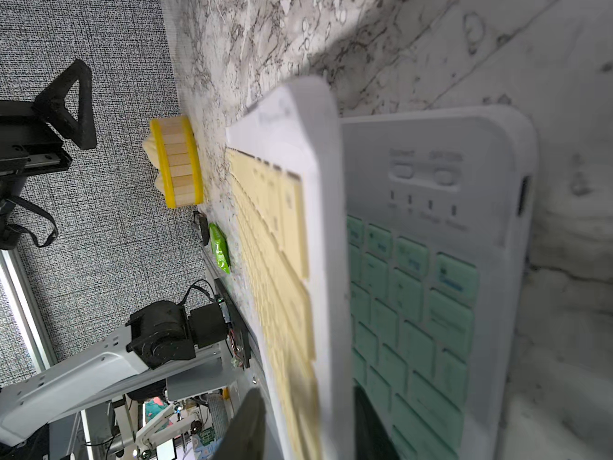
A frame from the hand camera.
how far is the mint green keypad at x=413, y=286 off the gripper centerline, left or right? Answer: 4.1 cm to the right.
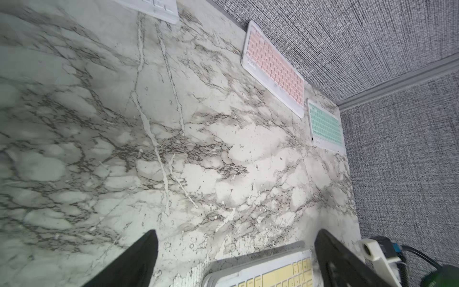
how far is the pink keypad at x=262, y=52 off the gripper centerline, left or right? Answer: 7.1 cm to the right.
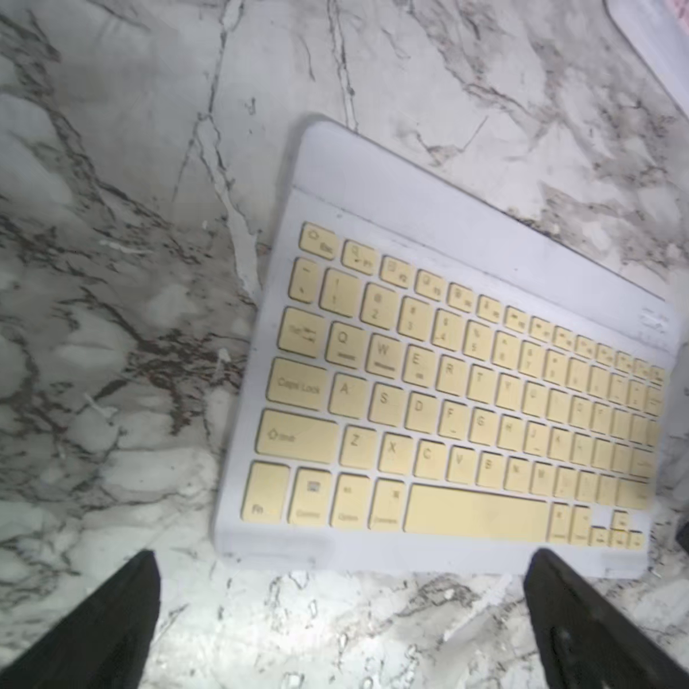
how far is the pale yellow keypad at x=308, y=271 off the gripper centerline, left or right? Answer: 1.0 cm to the left.
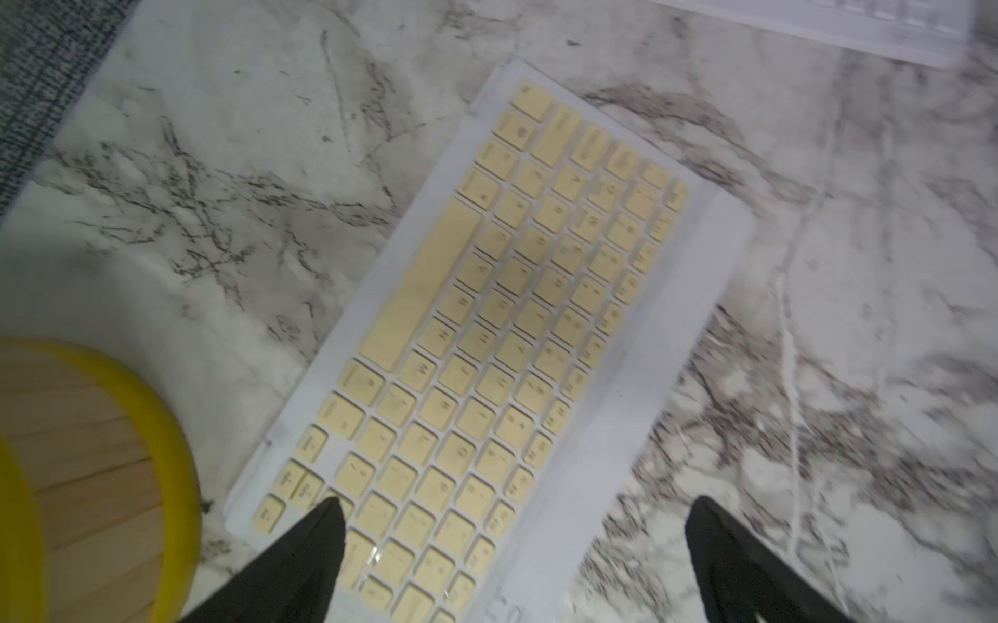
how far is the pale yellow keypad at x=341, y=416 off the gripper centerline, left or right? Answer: 7.8 cm to the left.
